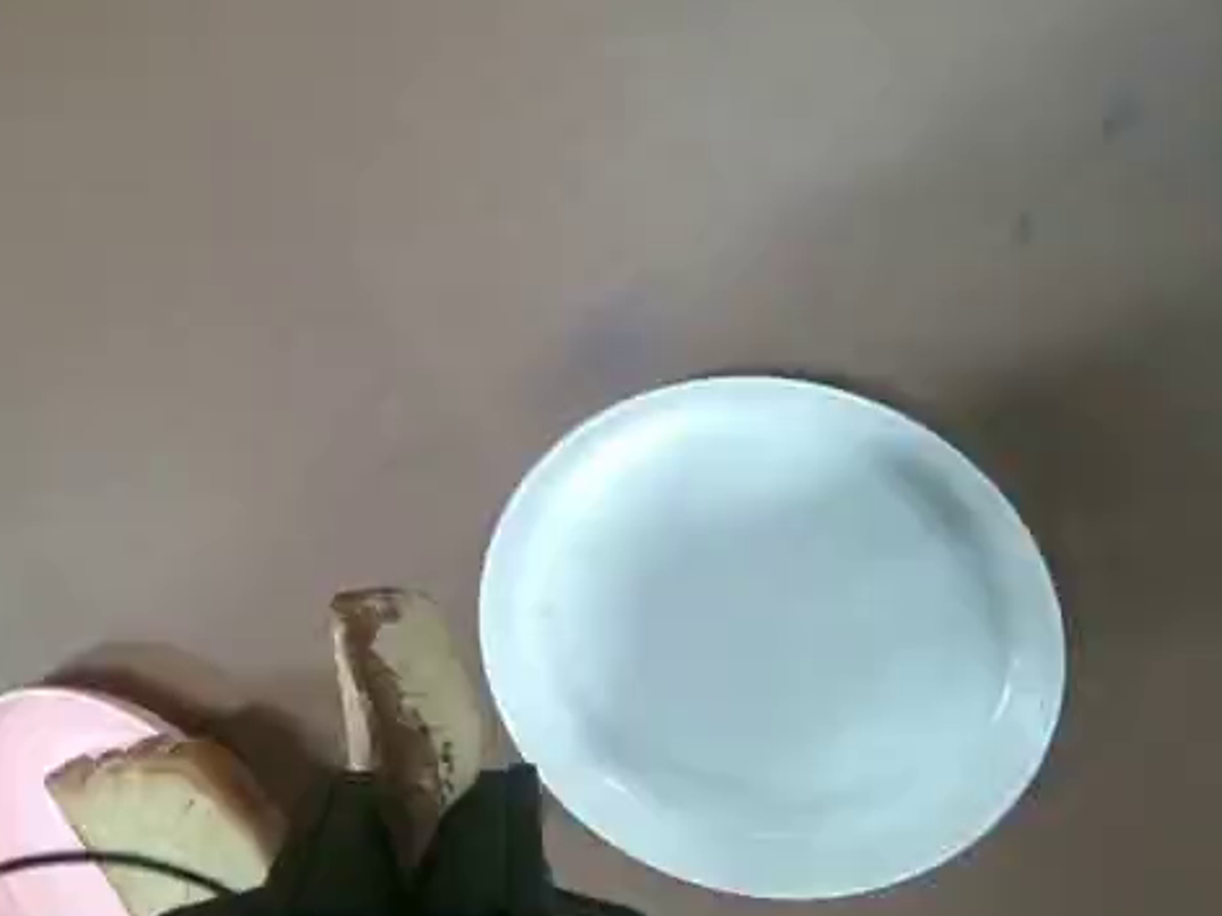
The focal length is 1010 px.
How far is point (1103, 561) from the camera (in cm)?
29.9
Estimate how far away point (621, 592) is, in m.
0.353
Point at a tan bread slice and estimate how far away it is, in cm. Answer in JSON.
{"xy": [164, 797], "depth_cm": 40.3}
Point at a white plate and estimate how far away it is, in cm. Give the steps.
Location: (771, 621)
Edge pixels: (481, 637), (1062, 637)
Apparent size = 1062 - 481 = 581 px
True size ≈ 18.4 cm
Depth = focal length · true size / apparent size = 1010 · 18.4 / 581 = 32.0 cm
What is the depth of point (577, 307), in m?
0.333
